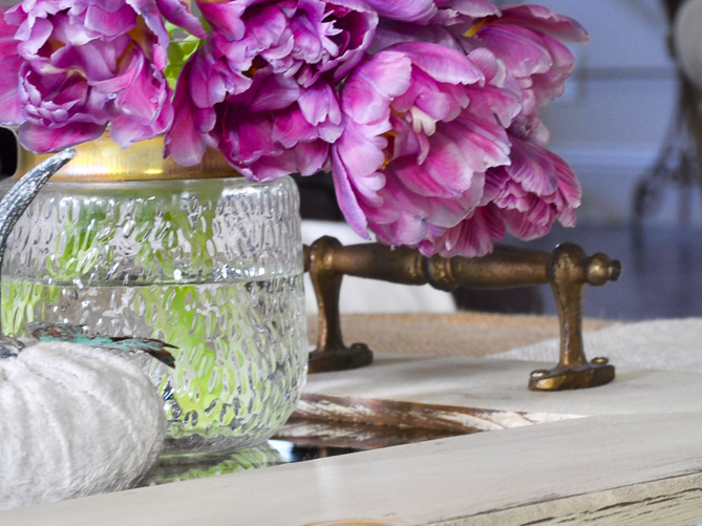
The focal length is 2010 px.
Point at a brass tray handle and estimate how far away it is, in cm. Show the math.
Position in the image: (467, 274)
Edges: (313, 283), (618, 277)
Span in pixels = sqrt((618 - 313)^2 + (283 - 277)^2) = 305 px
Actual span: about 14.2 cm
Distance from the camera = focal length * actual span / span in pixels = 2010 * 14.2 / 305 = 93.6 cm
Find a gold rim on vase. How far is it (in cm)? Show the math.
Position in the image: (125, 163)
Edges: (18, 161), (240, 175)
Span in pixels = sqrt((240 - 18)^2 + (175 - 161)^2) = 222 px
Actual span: about 8.9 cm
Distance from the camera = focal length * actual span / span in pixels = 2010 * 8.9 / 222 = 80.6 cm
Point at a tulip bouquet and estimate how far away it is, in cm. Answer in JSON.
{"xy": [297, 44], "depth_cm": 73.2}
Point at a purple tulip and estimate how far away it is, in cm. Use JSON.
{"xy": [67, 55], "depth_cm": 73.3}
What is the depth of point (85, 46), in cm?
73.2
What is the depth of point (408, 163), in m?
0.769
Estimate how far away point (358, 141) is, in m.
0.742
